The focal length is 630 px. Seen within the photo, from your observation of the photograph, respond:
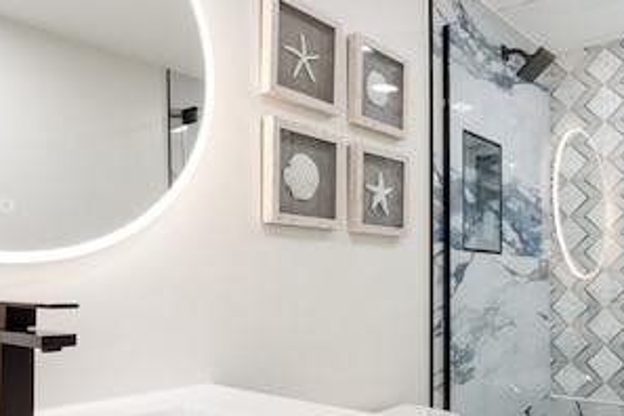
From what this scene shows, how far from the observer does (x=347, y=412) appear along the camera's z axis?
103 cm

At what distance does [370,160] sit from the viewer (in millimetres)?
1822

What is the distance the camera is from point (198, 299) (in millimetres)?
1382

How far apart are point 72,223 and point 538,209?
1.72m

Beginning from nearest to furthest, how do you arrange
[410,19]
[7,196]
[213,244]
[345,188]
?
[7,196] < [213,244] < [345,188] < [410,19]

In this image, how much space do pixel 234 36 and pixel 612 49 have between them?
60.6 inches

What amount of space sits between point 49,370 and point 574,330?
186cm

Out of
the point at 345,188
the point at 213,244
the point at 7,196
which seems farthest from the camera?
the point at 345,188

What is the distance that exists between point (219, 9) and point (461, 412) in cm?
145

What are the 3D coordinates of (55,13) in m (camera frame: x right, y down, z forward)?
(-0.44, -0.34, 1.28)

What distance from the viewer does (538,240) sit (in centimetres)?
234

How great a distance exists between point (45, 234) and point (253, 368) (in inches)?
20.7

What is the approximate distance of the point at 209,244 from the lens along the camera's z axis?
142cm

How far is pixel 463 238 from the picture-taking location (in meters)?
2.17

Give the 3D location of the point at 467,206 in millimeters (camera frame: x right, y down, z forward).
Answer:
(559, -1, 2196)

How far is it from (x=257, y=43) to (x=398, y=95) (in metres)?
0.53

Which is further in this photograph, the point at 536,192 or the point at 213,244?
the point at 536,192

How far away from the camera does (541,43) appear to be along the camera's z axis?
2.46m

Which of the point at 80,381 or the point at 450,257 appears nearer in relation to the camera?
the point at 80,381

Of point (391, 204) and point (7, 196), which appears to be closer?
point (7, 196)

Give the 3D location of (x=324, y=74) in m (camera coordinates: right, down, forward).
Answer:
(0.05, -0.33, 1.70)

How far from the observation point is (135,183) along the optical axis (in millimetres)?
1326

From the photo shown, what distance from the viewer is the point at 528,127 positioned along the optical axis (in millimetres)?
2387
